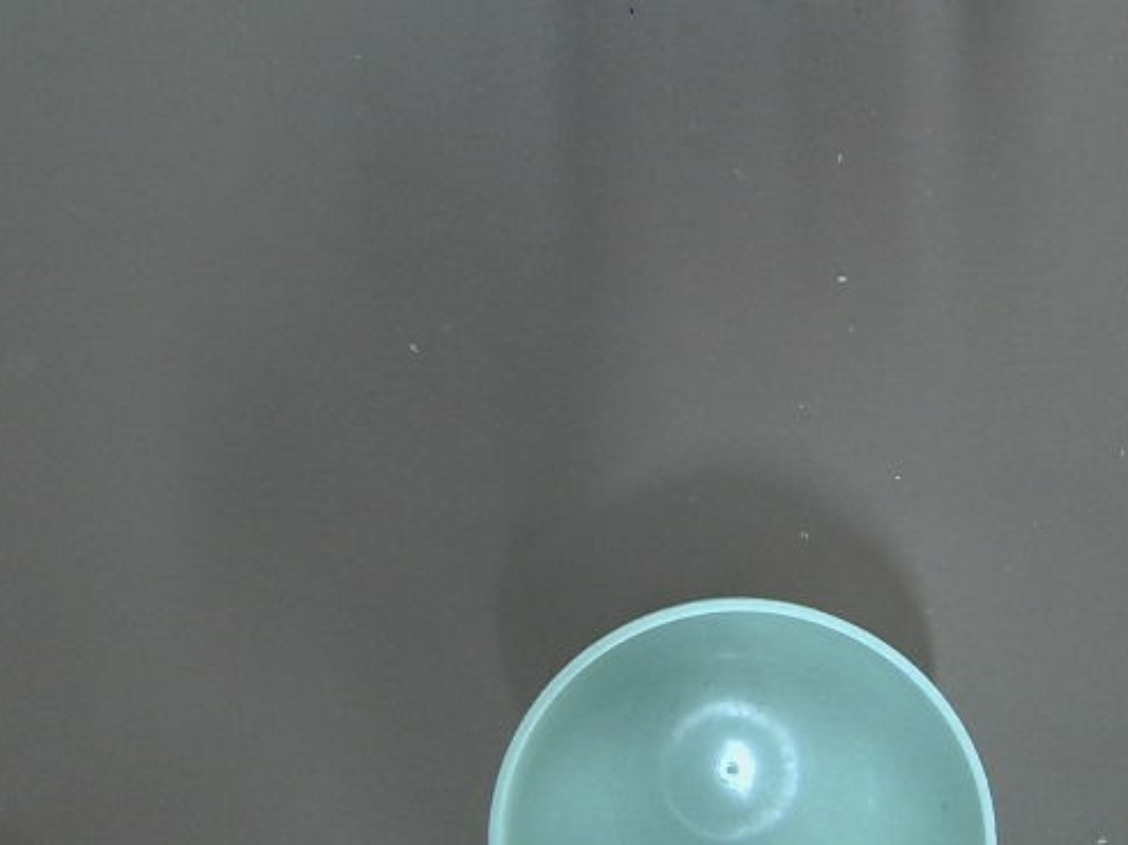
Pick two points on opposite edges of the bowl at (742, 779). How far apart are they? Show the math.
Actual size: about 13.0 cm
Edges: (498, 778), (984, 778)
Apparent size = 984 - 498 = 486 px
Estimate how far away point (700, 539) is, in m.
0.337
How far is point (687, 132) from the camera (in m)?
0.329
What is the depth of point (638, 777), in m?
0.334
